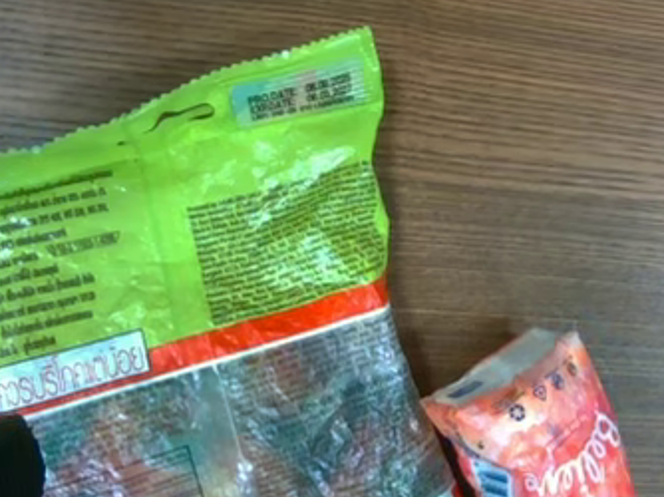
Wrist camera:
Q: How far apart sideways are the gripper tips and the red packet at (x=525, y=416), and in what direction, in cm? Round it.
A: right: 5 cm
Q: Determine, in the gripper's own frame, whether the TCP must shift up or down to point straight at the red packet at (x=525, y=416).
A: down
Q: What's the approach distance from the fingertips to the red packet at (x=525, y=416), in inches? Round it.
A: 3 in
